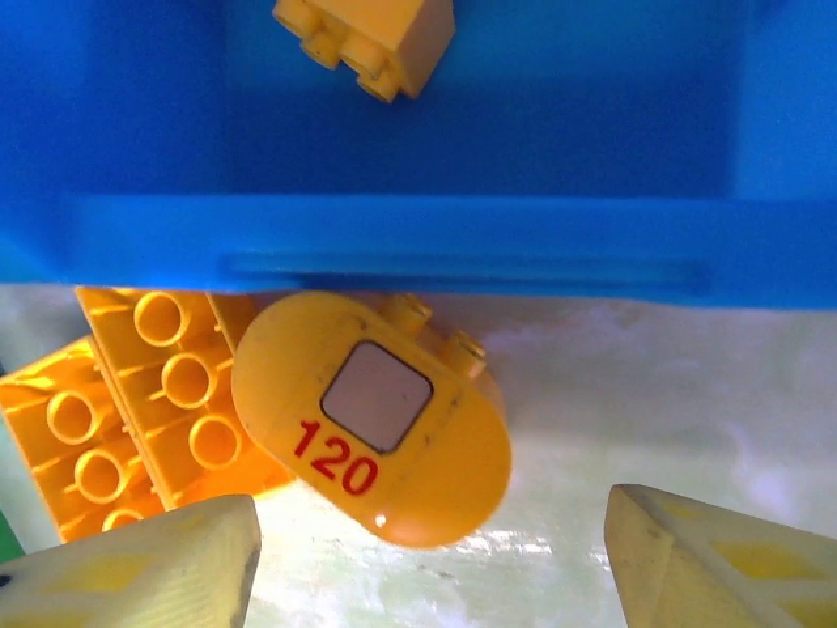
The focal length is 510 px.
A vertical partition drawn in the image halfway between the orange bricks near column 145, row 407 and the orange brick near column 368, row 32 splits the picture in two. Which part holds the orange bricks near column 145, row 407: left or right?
left
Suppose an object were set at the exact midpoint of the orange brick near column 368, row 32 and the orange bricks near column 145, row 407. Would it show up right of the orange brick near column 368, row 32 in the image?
no
